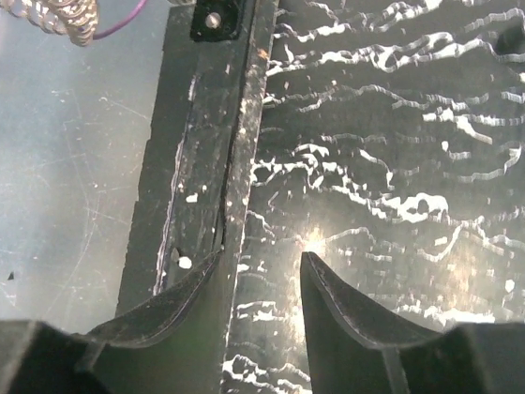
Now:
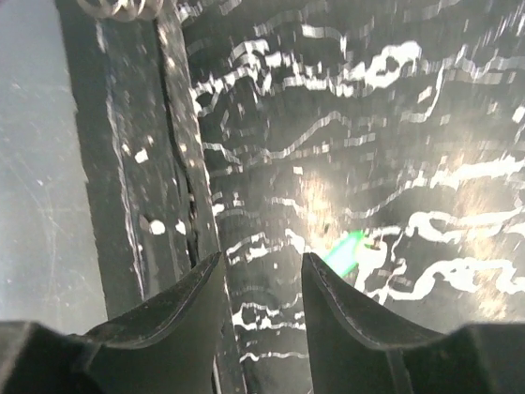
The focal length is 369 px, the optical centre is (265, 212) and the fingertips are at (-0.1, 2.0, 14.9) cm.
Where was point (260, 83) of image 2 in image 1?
[312, 179]
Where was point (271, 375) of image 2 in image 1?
out of view
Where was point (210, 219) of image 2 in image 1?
[232, 272]
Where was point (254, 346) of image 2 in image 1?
out of view
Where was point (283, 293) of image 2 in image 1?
[275, 358]
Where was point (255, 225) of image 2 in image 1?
[270, 293]
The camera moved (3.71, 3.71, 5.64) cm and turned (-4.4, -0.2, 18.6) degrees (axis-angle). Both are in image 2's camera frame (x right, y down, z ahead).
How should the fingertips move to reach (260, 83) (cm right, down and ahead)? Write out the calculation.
Match in image 1: (312, 179)
Lens distortion: small
Corrected for the turn = (312, 179) rotated by (4.4, 0.2, -18.6) degrees = (296, 137)
Parallax in y = 137 − 83 = 54 px
Pixels from centre = 137 − 212 = -75 px
Depth = (focal length × move down − pixels from centre × move ahead) ÷ parallax = (369 × 3.71 − (-75) × 5.64) ÷ 54 = (1368.99 − (-423)) ÷ 54 = 1791.99 ÷ 54 = 33.2 cm
Right of the camera = (x − centre x) × depth ÷ focal length = (260 − 265) × 33.2 ÷ 369 = -0.4 cm
Down from the camera = (y − centre y) × depth ÷ focal length = (83 − 212) × 33.2 ÷ 369 = -11.6 cm
Offset = (right, down, depth) − fingertips = (-0.4, -11.6, 33.2) − (-0.1, 2.0, 14.9) = (-0.3, -13.6, 18.3) cm
Between the fingers? no
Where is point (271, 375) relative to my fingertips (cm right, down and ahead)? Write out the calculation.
Match in image 1: out of view, so can't triangulate
Depth ≈ 33.6 cm
Right of the camera ≈ 0.5 cm
Down from the camera ≈ 15.0 cm
Offset = (right, down, depth) − fingertips = (0.5, 15.0, 33.6) − (-0.1, 2.0, 14.9) = (0.6, 13.0, 18.7) cm
Between the fingers? no
